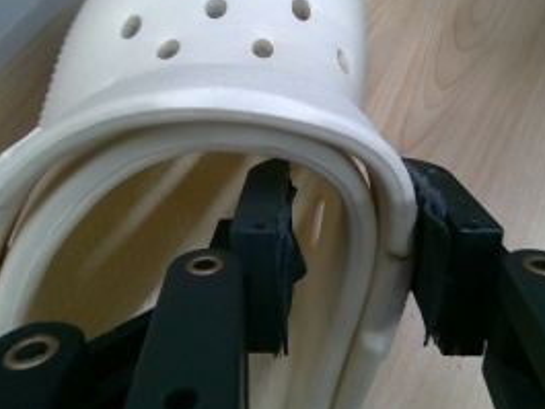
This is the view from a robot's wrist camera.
> What depth would a depth sensor at the camera report for the clog @ [216, 77], in m? Answer in a sentence.
It's about 0.078 metres away.
> What depth would a depth sensor at the camera report for the point at [500, 360], in m? Answer in a sentence.
It's about 0.074 metres away.
> What depth would a depth sensor at the camera report for the point at [249, 114], in m? Answer in a sentence.
It's about 0.074 metres away.
> What depth would a depth sensor at the camera report for the point at [387, 387], in m? Answer in a sentence.
It's about 0.172 metres away.
> What depth would a depth sensor at the camera report for the point at [112, 60], in m? Answer in a sentence.
It's about 0.103 metres away.
> What depth would a depth sensor at the camera report for the point at [437, 241], in m? Answer in a sentence.
It's about 0.080 metres away.
> What's the straight distance from the clog @ [216, 77] over to the point at [500, 360], in m? Tell me briefly.
roughly 0.069 metres
> What depth would a depth sensor at the camera report for the point at [441, 313], in m? Tell me briefly.
0.079 metres from the camera.
